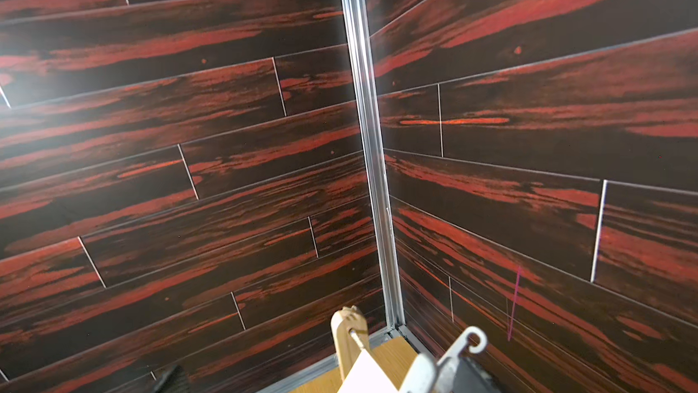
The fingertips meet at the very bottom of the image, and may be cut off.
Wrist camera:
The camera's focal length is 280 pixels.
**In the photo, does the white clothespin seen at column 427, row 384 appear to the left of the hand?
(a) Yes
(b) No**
(b)

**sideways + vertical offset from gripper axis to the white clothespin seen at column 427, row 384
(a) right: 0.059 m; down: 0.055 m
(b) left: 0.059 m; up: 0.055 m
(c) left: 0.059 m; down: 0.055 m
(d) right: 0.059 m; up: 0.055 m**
(a)

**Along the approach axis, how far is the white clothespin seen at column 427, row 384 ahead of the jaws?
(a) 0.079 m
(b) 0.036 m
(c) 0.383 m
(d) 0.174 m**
(b)

